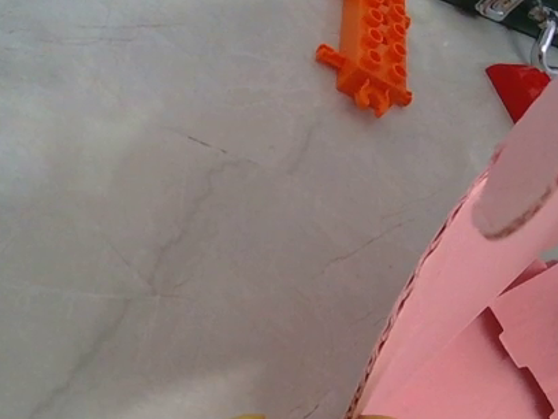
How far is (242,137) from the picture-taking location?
0.775ft

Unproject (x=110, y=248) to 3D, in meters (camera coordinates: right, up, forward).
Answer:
(-0.057, -0.013, 0.185)

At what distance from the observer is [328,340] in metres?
0.210

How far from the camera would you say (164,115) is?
8.71 inches

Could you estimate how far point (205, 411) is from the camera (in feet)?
0.574

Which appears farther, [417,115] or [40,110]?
[417,115]

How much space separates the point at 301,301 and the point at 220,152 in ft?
0.229

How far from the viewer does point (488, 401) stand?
0.764 feet

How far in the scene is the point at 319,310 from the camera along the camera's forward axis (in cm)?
21.5

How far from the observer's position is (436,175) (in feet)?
0.958

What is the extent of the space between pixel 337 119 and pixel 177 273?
12.3cm

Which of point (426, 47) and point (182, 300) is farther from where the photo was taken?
point (426, 47)

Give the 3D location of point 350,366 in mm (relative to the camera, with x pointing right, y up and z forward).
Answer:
(29, -62, 210)

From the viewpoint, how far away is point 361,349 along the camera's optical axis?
21.6cm

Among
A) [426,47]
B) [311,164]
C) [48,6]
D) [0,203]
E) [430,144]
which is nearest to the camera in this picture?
[0,203]

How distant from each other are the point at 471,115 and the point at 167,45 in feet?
0.642

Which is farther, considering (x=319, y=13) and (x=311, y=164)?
(x=319, y=13)

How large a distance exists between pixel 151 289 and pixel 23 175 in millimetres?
56

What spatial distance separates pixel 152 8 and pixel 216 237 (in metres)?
0.110

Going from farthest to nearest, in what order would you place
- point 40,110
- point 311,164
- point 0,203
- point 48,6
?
point 311,164, point 48,6, point 40,110, point 0,203

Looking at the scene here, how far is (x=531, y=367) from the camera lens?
0.234 metres

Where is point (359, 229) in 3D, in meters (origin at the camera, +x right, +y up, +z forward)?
(0.037, -0.009, 0.245)

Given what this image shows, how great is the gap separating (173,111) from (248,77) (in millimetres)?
47
